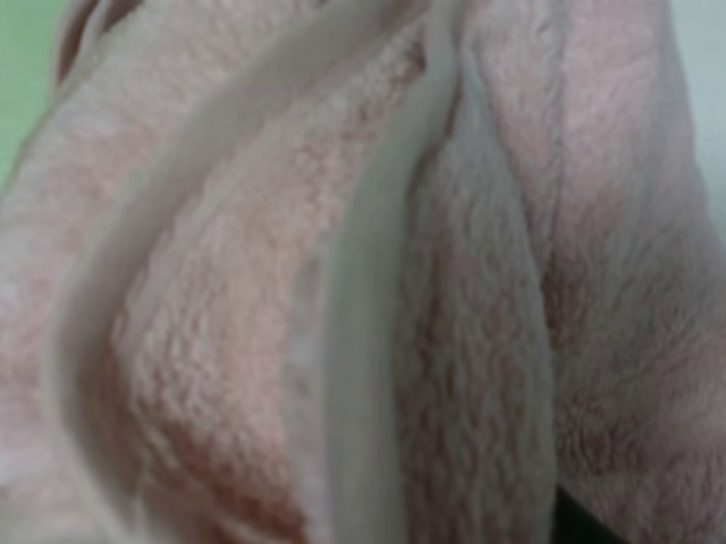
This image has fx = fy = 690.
Where along the depth axis is pixel (x=30, y=112), counting from the camera?
(a) 182 mm (b) 846 mm (c) 507 mm (d) 304 mm
a
